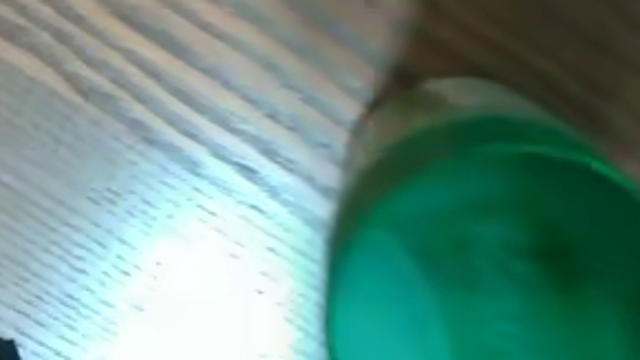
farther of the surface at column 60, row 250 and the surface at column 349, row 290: surface at column 60, row 250
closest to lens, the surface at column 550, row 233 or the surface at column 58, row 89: surface at column 550, row 233
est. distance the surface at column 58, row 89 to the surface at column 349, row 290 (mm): 119
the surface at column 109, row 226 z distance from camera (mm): 215
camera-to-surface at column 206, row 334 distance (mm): 222
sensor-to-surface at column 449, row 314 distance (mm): 126
